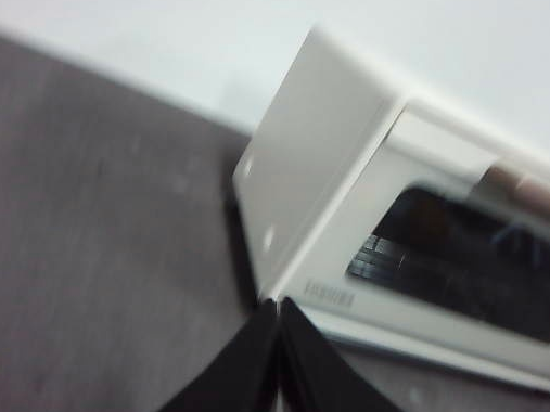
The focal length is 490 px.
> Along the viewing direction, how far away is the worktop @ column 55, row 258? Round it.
13 in
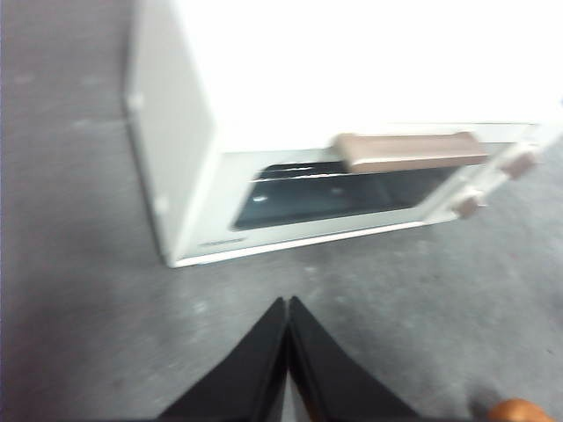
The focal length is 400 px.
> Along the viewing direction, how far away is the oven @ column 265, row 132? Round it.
9 in
